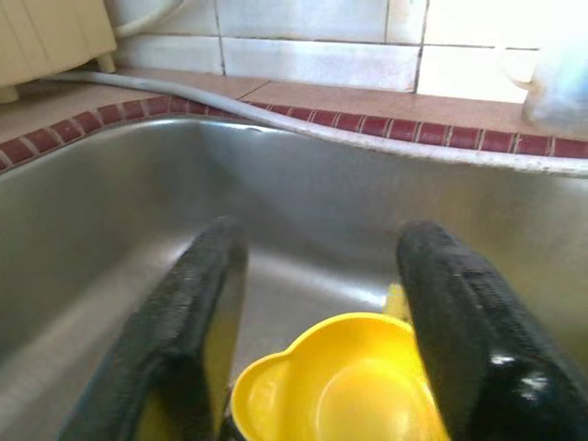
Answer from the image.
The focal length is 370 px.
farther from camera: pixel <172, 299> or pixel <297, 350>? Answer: pixel <297, 350>
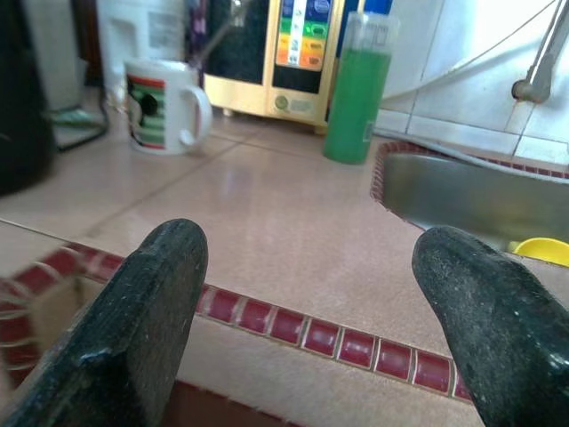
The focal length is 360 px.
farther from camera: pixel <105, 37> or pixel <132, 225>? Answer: pixel <105, 37>
